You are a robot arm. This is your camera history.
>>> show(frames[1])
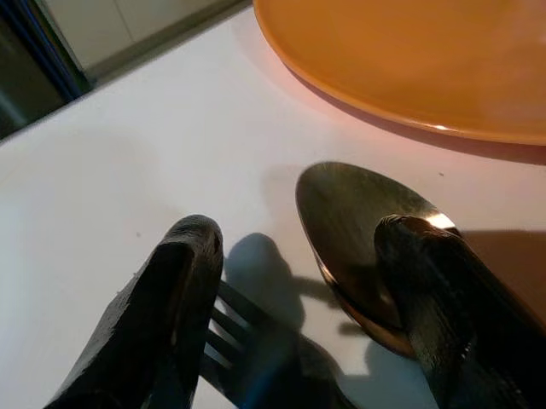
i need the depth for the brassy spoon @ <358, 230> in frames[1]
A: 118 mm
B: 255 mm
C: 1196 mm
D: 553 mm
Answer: A: 118 mm
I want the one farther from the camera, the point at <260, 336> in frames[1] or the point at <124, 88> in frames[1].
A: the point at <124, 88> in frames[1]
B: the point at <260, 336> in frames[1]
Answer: A: the point at <124, 88> in frames[1]
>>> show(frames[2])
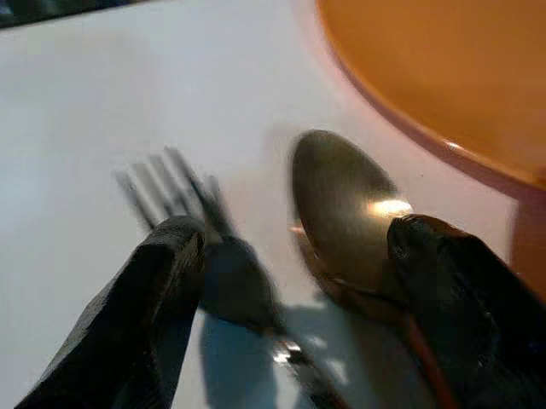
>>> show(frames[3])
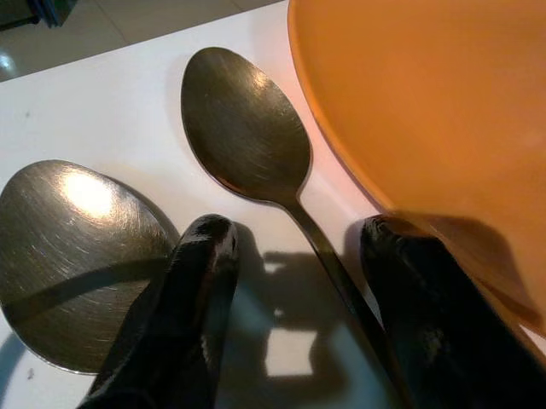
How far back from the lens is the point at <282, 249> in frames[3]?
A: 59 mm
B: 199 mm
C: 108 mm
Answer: C: 108 mm
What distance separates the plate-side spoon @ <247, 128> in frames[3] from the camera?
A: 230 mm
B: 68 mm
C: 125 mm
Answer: C: 125 mm
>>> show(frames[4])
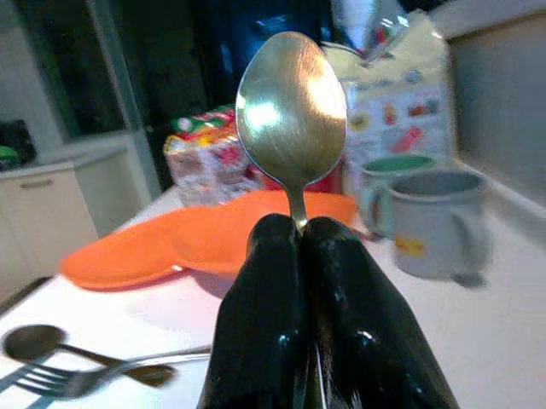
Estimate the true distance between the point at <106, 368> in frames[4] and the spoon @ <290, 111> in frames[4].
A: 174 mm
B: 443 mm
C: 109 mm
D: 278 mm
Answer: D: 278 mm
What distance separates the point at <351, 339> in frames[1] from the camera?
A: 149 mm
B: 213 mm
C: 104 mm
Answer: C: 104 mm
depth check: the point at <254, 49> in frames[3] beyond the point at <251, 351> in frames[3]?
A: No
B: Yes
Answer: B: Yes
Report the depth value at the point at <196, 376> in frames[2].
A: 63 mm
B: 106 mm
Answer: B: 106 mm
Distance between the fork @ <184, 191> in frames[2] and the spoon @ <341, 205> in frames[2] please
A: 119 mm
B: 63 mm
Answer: B: 63 mm
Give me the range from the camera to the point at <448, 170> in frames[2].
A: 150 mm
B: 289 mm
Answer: A: 150 mm
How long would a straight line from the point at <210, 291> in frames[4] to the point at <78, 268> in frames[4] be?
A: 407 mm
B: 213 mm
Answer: B: 213 mm
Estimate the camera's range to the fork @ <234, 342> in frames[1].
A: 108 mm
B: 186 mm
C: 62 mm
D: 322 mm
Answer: A: 108 mm
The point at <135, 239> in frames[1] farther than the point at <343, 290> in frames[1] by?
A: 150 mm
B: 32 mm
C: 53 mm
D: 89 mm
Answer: B: 32 mm
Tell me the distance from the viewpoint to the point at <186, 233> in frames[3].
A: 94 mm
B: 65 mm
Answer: A: 94 mm
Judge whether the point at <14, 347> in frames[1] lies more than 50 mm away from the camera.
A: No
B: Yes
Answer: B: Yes
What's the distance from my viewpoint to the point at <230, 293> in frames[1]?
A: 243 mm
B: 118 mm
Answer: B: 118 mm
